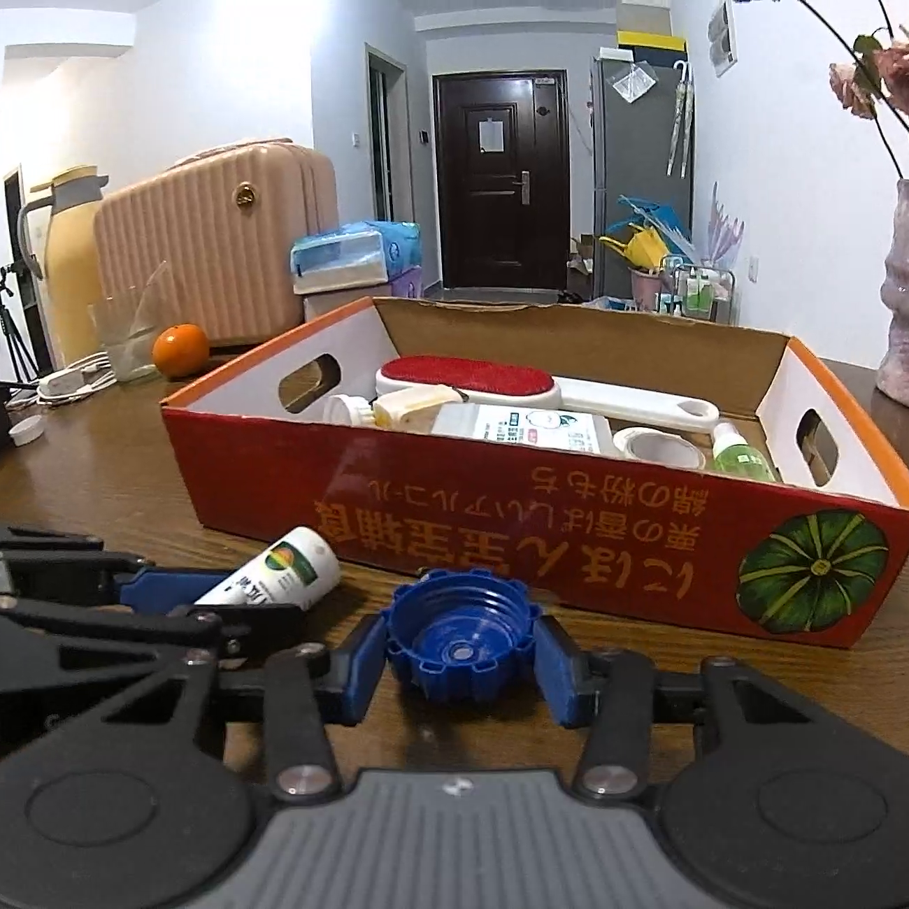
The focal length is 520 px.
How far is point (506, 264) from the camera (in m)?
4.377
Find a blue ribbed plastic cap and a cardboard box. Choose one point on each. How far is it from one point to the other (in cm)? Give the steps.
Blue ribbed plastic cap: at (459, 629), depth ≈ 15.4 cm
Cardboard box: at (805, 560), depth ≈ 15.0 cm
Offset in the image plane ≈ 12.0 cm
Depth offset = 15.4 - 15.0 = 0.4 cm
Total distance = sqrt(offset in the image plane^2 + depth offset^2) = sqrt(12.0^2 + 0.4^2) = 12.0 cm
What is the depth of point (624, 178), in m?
2.342
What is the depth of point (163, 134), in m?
2.143
